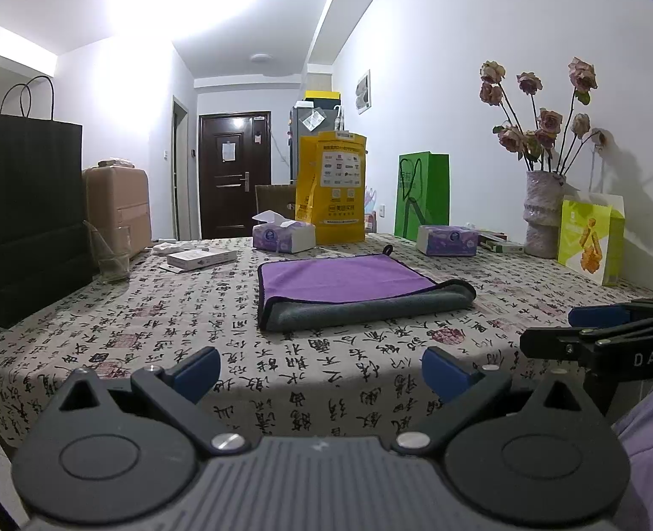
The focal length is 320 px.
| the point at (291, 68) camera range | 4.0 m |
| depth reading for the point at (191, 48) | 3.0 m |
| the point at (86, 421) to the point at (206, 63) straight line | 4.7 m |
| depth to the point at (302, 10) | 2.4 m |
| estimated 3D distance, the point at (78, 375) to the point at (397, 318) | 0.4 m |
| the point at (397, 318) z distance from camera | 0.4 m |
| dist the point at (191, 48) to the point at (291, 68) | 1.5 m |
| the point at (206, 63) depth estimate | 3.5 m |
